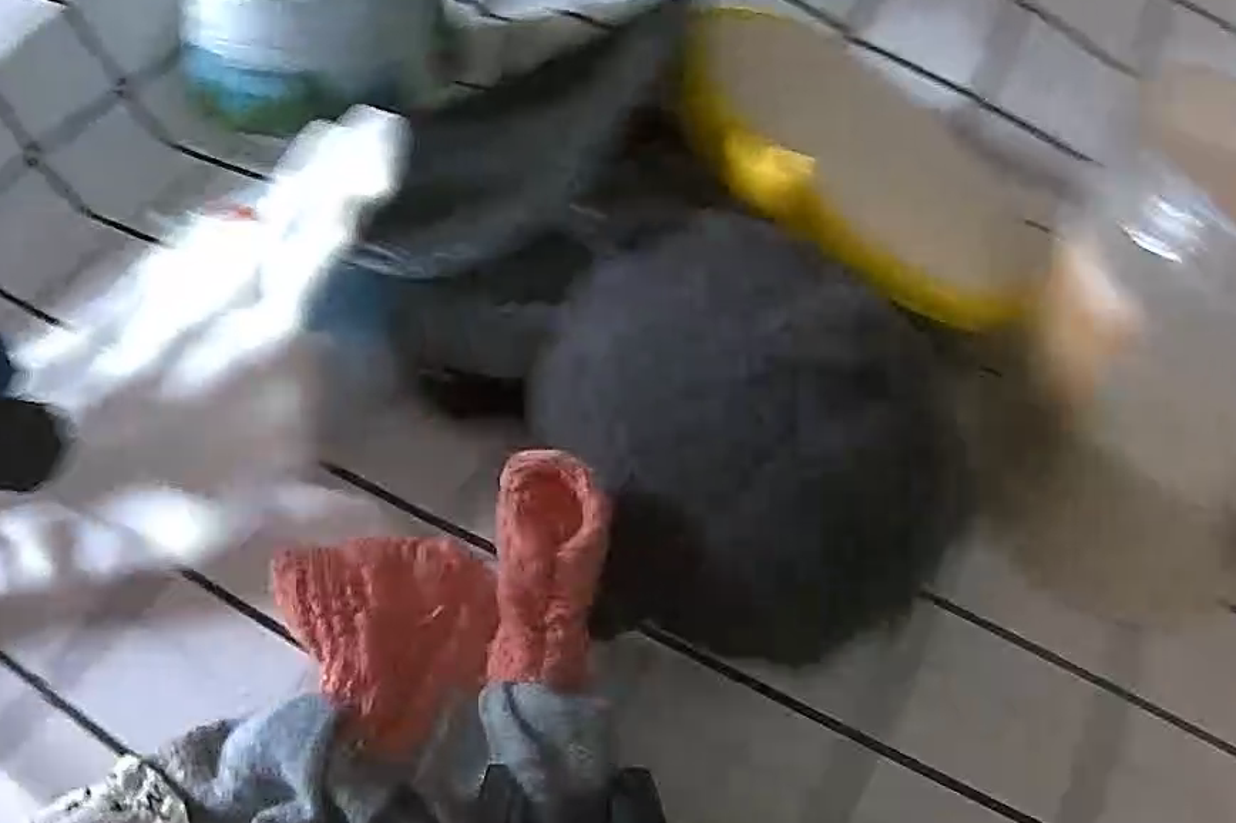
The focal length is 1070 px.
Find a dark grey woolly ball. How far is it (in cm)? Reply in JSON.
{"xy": [763, 419], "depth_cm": 16.1}
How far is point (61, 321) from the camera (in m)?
0.257
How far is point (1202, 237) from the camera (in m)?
0.147
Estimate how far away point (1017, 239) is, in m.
0.222
